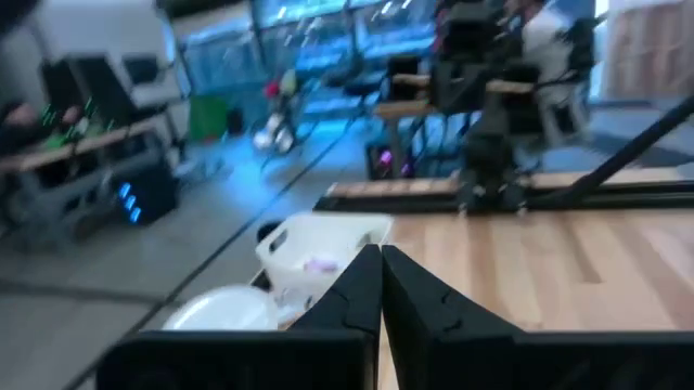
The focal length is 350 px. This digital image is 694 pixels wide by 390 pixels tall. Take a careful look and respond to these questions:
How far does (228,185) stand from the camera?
150.78 inches

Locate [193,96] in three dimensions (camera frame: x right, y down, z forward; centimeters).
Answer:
(-204.1, -133.7, 458.4)

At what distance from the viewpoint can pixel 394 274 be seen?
0.279 feet

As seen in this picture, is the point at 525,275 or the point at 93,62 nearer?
the point at 525,275

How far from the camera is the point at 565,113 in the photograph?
1.943 metres

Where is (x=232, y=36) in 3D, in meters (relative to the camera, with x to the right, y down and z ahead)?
(-1.499, -2.093, 4.490)

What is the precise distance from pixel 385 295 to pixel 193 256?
2.699m

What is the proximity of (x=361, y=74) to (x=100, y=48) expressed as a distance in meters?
3.047

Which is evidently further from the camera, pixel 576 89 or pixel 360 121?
pixel 360 121

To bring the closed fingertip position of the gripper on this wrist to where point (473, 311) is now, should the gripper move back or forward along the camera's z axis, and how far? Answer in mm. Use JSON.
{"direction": "back", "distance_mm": 44}

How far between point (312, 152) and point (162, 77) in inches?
72.63

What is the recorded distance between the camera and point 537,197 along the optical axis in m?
0.667

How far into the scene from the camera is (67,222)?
10.024 ft

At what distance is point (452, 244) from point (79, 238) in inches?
145.66

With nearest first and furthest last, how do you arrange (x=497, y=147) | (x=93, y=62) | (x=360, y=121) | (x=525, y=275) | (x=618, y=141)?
(x=525, y=275) → (x=497, y=147) → (x=618, y=141) → (x=93, y=62) → (x=360, y=121)

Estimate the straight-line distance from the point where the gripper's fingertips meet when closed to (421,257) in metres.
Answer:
0.503

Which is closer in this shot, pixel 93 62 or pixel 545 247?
pixel 545 247

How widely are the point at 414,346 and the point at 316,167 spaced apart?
11.988 feet

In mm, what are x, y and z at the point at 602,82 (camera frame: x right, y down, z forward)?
(2688, -1231, 3685)

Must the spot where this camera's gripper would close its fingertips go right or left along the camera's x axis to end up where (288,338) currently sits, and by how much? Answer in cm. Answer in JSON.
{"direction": "left", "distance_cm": 1.6}

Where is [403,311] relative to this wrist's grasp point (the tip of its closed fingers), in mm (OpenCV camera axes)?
(2, 6, -32)

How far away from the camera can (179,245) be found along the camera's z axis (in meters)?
2.703

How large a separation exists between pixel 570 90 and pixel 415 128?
1.123m

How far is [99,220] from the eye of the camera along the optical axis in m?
3.370

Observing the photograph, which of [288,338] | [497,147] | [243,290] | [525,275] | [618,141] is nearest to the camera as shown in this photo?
[288,338]

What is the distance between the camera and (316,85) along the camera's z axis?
4.359 meters

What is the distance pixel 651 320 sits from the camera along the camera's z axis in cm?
40.0
